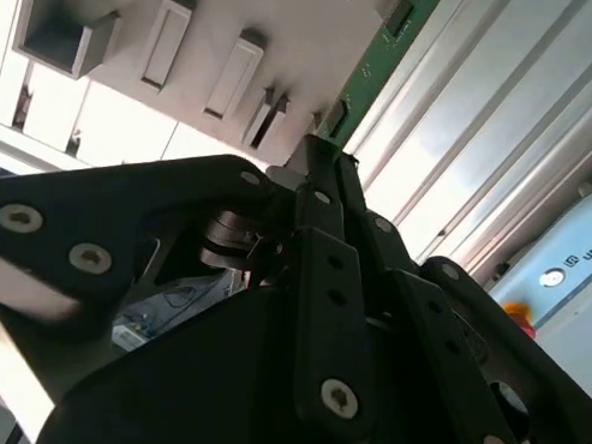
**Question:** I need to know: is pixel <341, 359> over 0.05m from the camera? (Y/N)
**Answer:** Y

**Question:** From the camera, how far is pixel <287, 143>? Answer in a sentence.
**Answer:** It's roughly 0.327m from the lens.

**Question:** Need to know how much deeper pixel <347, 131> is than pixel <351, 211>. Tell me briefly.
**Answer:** 0.030m more distance.

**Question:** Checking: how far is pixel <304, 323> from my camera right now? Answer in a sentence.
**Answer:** I'd estimate 0.077m.

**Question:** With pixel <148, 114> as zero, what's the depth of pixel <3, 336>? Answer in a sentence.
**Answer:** My estimate is -0.255m.

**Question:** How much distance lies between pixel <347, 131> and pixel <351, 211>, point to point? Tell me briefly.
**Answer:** Best guess: 0.042m.

